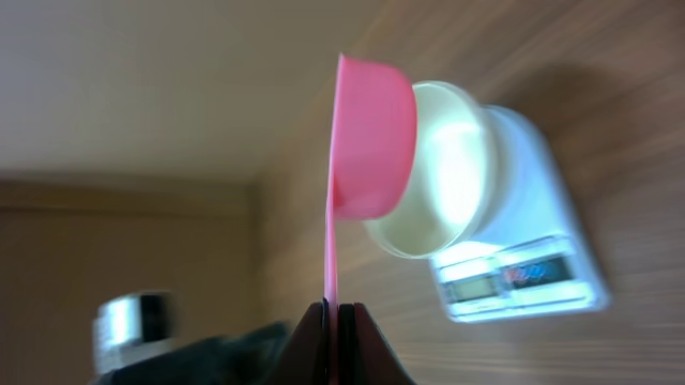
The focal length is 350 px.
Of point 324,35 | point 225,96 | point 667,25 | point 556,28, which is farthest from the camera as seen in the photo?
point 225,96

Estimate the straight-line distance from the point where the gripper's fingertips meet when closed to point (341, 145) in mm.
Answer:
57

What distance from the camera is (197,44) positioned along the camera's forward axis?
0.568 meters

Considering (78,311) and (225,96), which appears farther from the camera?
(78,311)

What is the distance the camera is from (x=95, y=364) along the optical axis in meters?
0.782

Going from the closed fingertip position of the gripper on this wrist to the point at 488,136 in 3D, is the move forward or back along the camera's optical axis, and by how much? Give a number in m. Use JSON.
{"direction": "forward", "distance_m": 0.180}

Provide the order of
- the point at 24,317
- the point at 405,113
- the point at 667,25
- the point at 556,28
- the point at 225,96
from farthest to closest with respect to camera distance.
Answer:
the point at 24,317 > the point at 225,96 > the point at 556,28 > the point at 667,25 > the point at 405,113

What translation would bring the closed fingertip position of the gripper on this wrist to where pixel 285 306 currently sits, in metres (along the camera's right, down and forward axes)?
(-0.128, 0.237, 0.731)

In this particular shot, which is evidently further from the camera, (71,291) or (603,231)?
(71,291)

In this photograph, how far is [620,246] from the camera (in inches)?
10.71

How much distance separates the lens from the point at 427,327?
0.440 m

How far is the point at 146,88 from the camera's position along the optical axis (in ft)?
2.099

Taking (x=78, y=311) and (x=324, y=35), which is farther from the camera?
(x=78, y=311)

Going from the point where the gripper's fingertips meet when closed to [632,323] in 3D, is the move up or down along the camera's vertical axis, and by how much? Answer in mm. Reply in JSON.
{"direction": "down", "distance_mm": 66}

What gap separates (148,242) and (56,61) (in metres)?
0.501

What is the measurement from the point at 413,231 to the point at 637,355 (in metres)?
0.204

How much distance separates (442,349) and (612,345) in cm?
18.4

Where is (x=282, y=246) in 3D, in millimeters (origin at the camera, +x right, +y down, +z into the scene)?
(-141, 135, 862)

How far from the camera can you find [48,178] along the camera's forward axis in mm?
868

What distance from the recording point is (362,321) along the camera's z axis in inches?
3.10

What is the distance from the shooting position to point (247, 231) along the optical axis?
1046 mm

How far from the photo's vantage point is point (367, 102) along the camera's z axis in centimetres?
12.2

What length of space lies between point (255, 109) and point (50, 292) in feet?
2.086

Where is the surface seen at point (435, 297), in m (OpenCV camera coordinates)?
(0.120, 0.132, 0.432)

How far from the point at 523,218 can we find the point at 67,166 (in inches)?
38.50

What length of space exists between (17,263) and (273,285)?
58.0 cm

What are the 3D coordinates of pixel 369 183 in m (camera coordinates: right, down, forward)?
(0.011, -0.003, 0.123)
